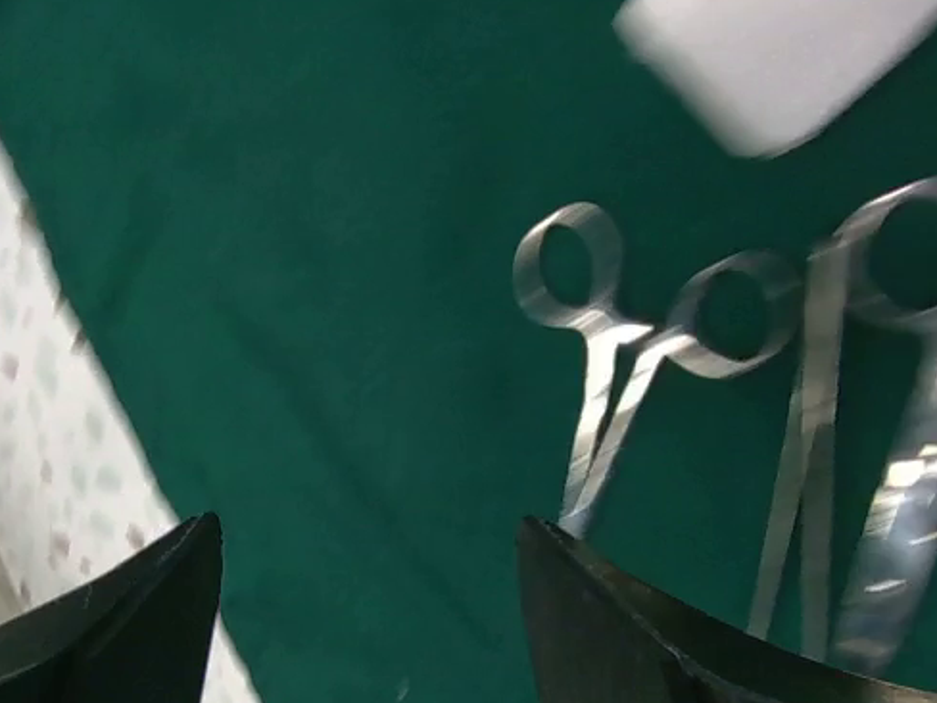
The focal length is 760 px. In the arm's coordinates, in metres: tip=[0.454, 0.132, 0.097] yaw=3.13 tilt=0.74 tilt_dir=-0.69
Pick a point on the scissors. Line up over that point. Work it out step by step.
Scissors: pixel (603, 327)
Where the gripper would land: (545, 404)
Gap right in the image ≈ 0.014 m
Gap up in the image ≈ 0.025 m
Image right, in the arm's axes = (cos(yaw), sin(yaw)) = (cos(3.13), sin(3.13)) = (-1.000, 0.012)
Image up, in the arm's axes = (-sin(yaw), cos(yaw)) = (-0.012, -1.000)
Move = gap right · image right + gap up · image up = 0.014 · (-1.000, 0.012) + 0.025 · (-0.012, -1.000) = (-0.014, -0.025) m
Goal = tip + move = (0.454, 0.132) + (-0.014, -0.025) = (0.440, 0.107) m
Distance to move = √((-0.014)² + (-0.025)²) = 0.029 m
Lined up already (within 0.02 m)? 0.029 ≥ 0.02, so no
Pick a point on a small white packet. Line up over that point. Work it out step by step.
Small white packet: pixel (767, 52)
Where the gripper would land: (545, 404)
Gap right in the image ≈ 0.041 m
Gap up in the image ≈ 0.087 m
Image right, in the arm's axes = (cos(yaw), sin(yaw)) = (cos(3.13), sin(3.13)) = (-1.000, 0.012)
Image up, in the arm's axes = (-sin(yaw), cos(yaw)) = (-0.012, -1.000)
Move = gap right · image right + gap up · image up = 0.041 · (-1.000, 0.012) + 0.087 · (-0.012, -1.000) = (-0.042, -0.087) m
Goal = tip + move = (0.454, 0.132) + (-0.042, -0.087) = (0.412, 0.045) m
Distance to move = √((-0.042)² + (-0.087)²) = 0.097 m
Lined up already (within 0.02 m)? 0.097 ≥ 0.02, so no
